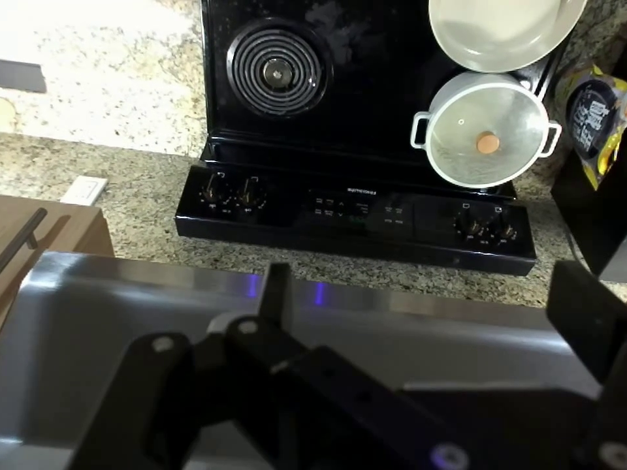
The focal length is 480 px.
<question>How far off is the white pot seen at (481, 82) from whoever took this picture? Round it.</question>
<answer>around 36 inches</answer>
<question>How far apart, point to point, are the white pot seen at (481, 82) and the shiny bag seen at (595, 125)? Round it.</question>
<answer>around 9 inches</answer>
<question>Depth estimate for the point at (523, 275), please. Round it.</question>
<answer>around 40 inches</answer>
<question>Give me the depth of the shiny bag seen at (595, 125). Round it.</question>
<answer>around 35 inches</answer>
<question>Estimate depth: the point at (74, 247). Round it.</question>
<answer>around 23 inches</answer>
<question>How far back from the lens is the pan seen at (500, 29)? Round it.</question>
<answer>around 36 inches</answer>
